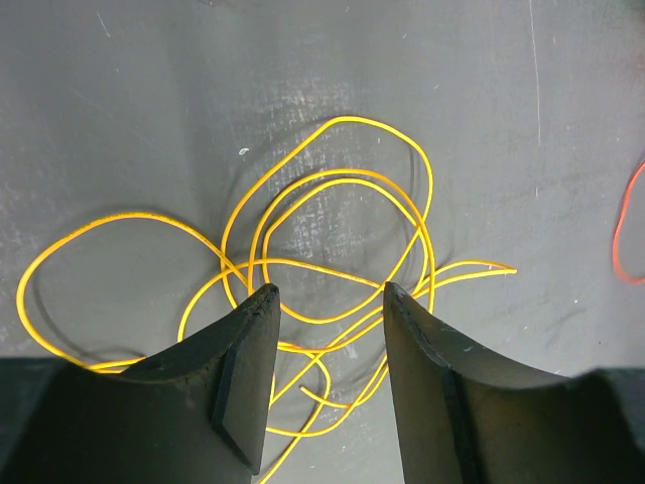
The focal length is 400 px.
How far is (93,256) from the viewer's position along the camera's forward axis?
14.3 centimetres

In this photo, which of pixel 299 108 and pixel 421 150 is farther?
pixel 421 150

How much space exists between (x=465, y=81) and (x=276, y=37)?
98 millimetres

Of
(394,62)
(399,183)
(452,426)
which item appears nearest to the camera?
(452,426)

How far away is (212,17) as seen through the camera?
0.449 feet

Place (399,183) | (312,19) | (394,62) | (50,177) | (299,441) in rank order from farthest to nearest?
(299,441) → (399,183) → (394,62) → (312,19) → (50,177)

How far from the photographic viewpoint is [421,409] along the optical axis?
84 mm

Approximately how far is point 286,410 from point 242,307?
11.5cm

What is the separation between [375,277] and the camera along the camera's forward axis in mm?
206

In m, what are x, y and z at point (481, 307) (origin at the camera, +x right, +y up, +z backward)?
(0.099, -0.041, -0.253)

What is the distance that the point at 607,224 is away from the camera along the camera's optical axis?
0.944 feet

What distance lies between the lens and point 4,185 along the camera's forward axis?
125 mm

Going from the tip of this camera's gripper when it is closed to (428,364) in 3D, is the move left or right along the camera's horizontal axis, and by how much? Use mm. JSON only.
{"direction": "right", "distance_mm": 19}

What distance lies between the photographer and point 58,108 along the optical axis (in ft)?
0.41

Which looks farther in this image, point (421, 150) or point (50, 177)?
point (421, 150)

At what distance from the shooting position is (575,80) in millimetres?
226

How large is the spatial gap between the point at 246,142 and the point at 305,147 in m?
0.03

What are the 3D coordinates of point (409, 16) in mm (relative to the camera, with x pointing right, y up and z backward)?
(36, 98, -169)

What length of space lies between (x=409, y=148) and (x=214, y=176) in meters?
0.09

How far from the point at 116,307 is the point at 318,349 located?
9.0cm

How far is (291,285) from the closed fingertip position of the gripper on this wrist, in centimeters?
4.0

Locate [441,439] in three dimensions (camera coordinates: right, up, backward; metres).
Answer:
(0.020, -0.035, -0.069)

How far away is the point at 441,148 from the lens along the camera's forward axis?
0.20 m

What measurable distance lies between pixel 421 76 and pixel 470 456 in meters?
0.16

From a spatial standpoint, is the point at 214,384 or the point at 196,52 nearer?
the point at 214,384

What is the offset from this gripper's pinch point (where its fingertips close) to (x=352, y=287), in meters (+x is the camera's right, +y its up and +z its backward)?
(0.012, -0.004, -0.052)

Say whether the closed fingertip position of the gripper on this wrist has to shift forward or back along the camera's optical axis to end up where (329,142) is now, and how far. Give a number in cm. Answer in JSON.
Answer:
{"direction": "forward", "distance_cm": 2.2}
